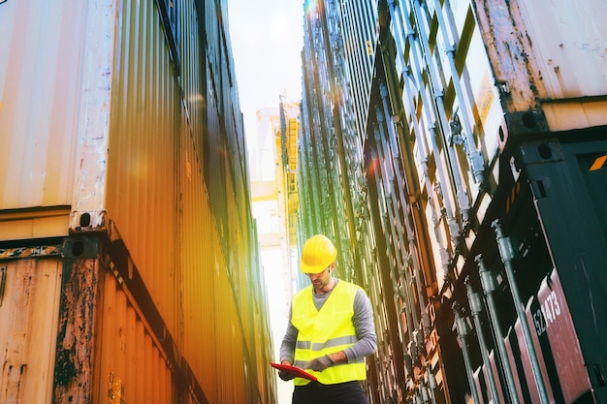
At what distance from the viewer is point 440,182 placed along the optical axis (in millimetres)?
4523

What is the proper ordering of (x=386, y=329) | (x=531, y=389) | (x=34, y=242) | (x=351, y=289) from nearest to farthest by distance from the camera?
1. (x=34, y=242)
2. (x=531, y=389)
3. (x=351, y=289)
4. (x=386, y=329)

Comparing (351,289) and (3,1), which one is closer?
(3,1)

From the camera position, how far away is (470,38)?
150 inches

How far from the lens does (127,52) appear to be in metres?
3.58

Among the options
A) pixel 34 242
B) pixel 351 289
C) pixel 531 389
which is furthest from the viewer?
pixel 351 289

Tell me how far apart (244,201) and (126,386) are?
40.4 feet

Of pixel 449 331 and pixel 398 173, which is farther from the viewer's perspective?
pixel 398 173

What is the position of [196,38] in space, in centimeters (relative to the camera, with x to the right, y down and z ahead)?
(-145, -221, 804)

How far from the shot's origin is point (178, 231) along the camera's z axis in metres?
4.91

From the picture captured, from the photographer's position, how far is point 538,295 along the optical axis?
3.13 m

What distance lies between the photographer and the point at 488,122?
351 cm

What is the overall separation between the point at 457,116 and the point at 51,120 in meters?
2.59

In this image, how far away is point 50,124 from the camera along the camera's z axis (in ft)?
10.1

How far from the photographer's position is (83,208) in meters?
2.74

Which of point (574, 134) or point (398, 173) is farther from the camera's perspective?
point (398, 173)

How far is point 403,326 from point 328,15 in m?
7.42

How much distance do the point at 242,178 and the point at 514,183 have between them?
39.8ft

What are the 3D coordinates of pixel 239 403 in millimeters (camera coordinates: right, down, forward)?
(-1006, 3193, 9422)

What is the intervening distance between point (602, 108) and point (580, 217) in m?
0.76

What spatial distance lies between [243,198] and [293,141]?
11.6 m

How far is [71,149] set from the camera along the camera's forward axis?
2.96 m

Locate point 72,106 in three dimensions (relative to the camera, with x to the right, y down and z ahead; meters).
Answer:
(-1.20, -0.50, 3.09)
